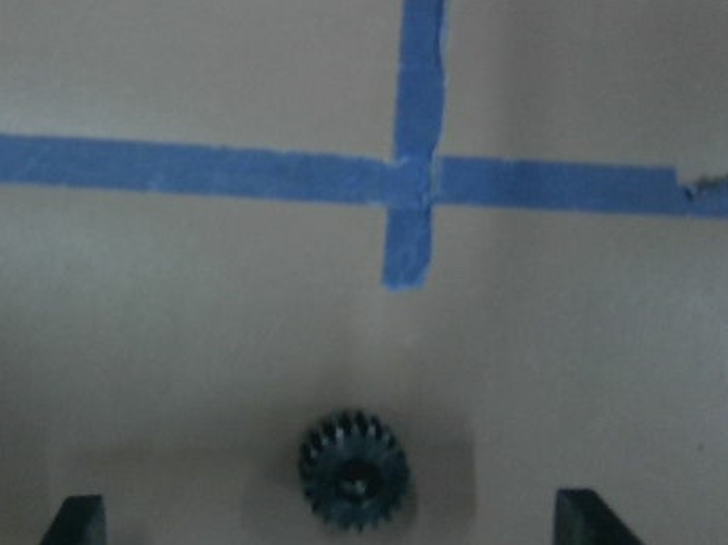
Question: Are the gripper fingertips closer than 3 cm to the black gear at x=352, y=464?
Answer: yep

